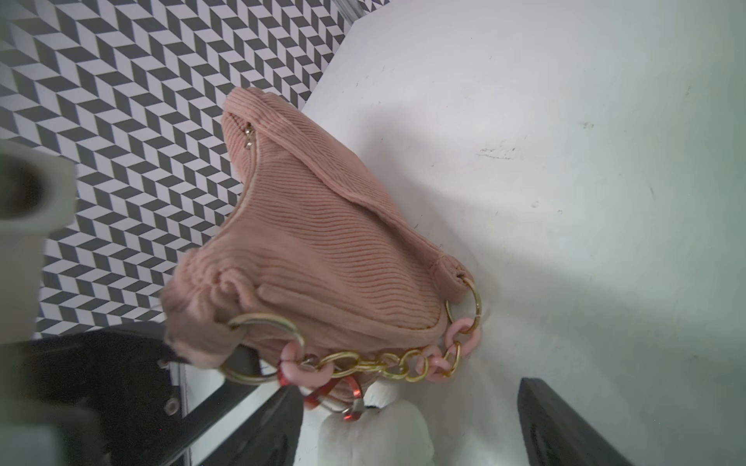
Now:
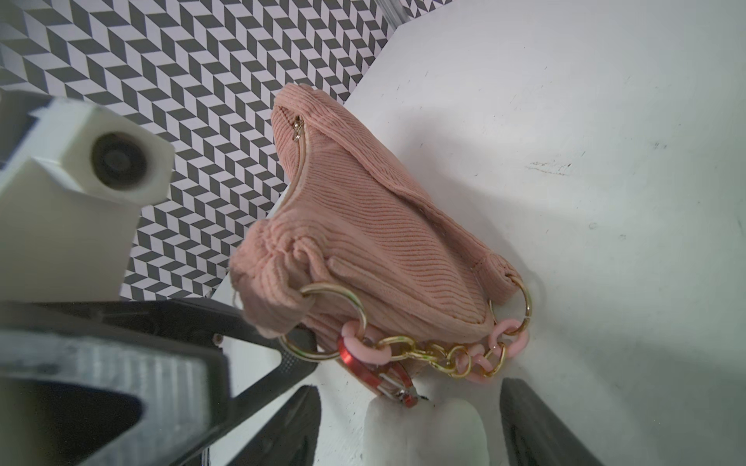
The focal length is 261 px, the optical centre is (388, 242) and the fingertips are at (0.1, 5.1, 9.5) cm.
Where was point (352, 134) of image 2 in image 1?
[303, 141]
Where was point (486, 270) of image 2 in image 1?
[440, 272]
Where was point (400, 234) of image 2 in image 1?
[351, 244]
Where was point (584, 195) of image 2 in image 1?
[527, 176]
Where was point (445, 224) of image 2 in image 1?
[398, 229]
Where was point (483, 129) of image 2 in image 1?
[437, 120]
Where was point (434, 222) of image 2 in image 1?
[389, 227]
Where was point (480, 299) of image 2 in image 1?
[434, 301]
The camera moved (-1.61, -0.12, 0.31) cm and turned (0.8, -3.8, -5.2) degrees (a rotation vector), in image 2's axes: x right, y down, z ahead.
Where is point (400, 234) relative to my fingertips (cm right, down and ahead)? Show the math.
Match in image 1: (351, 244)
Lens distortion: small
With the camera's turn undone = (351, 244) rotated by (-0.8, 3.8, 5.2) degrees = (368, 245)
Disparity in x = 368 − 400 = -32 px
Pixels from centre = 368 − 388 = -20 px
Depth = (focal length × move right − pixels from centre × move ahead) / disparity = (261 × (-1.61) − (-20) × 0.31) / (-32) = (-420.21 − (-6.2)) / (-32) = -414.01 / (-32) = 12.9 cm
Right of the camera = (x − centre x) × depth / focal length = (400 − 388) × 12.9 / 261 = 0.6 cm
Down from the camera = (y − centre y) × depth / focal length = (234 − 242) × 12.9 / 261 = -0.4 cm
Offset = (right, down, depth) − fingertips = (0.6, -0.4, 12.9) − (0.1, 5.1, 9.5) = (0.5, -5.5, 3.4) cm
Between the fingers? no
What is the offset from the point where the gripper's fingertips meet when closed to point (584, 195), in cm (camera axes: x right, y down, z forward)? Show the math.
Match in image 1: (527, 176)
Lens distortion: small
With the camera's turn undone = (527, 176) rotated by (-0.8, 3.8, 5.2) degrees = (555, 191)
Disparity in x = 555 − 584 = -29 px
Pixels from centre = 555 − 388 = 167 px
Depth = (focal length × move right − pixels from centre × move ahead) / disparity = (261 × (-1.61) − 167 × 0.31) / (-29) = (-420.21 − 51.77) / (-29) = -471.98 / (-29) = 16.3 cm
Right of the camera = (x − centre x) × depth / focal length = (584 − 388) × 16.3 / 261 = 12.2 cm
Down from the camera = (y − centre y) × depth / focal length = (195 − 242) × 16.3 / 261 = -2.9 cm
Offset = (right, down, depth) − fingertips = (12.2, -2.9, 16.3) − (0.1, 5.1, 9.5) = (12.1, -8.0, 6.8) cm
Between the fingers? no
